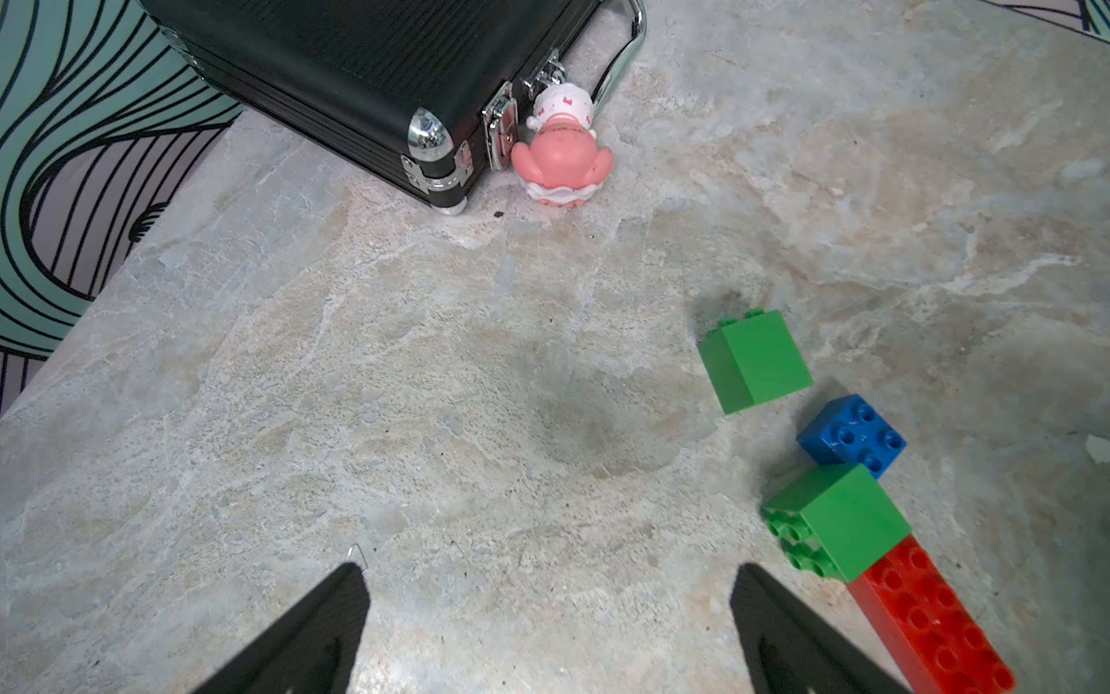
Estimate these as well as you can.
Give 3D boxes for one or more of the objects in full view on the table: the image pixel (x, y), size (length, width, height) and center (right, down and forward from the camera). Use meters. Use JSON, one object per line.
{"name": "green toy block", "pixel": [837, 521], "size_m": [0.047, 0.039, 0.029], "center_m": [0.127, 0.077, 0.186]}
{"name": "green toy block", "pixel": [755, 359], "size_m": [0.041, 0.037, 0.030], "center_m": [0.100, 0.009, 0.206]}
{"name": "blue toy block", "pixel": [848, 429], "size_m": [0.035, 0.034, 0.022], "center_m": [0.150, 0.045, 0.201]}
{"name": "pink toy figurine", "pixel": [563, 164], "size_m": [0.065, 0.054, 0.038], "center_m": [0.002, -0.107, 0.235]}

